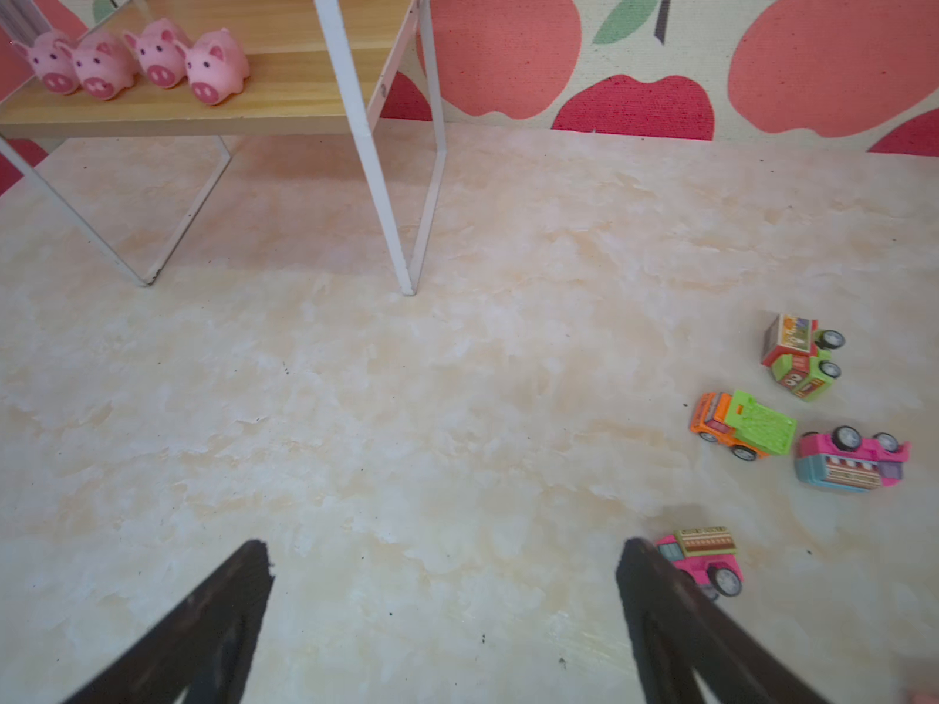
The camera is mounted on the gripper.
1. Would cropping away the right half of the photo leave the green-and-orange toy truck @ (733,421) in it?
no
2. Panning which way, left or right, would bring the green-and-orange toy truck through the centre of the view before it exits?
right
